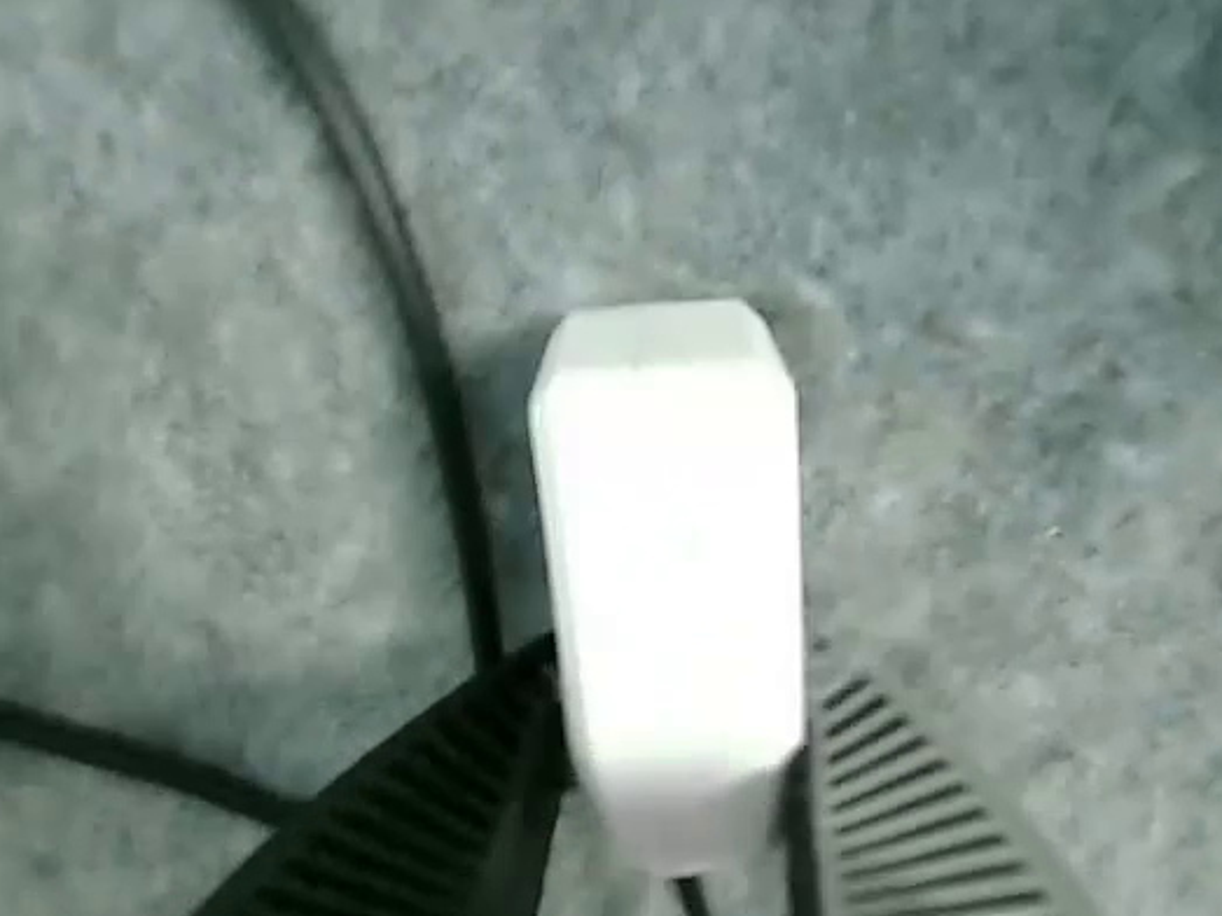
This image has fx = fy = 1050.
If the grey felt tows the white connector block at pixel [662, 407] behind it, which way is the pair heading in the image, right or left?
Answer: right
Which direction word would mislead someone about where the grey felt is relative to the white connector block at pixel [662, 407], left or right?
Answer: left
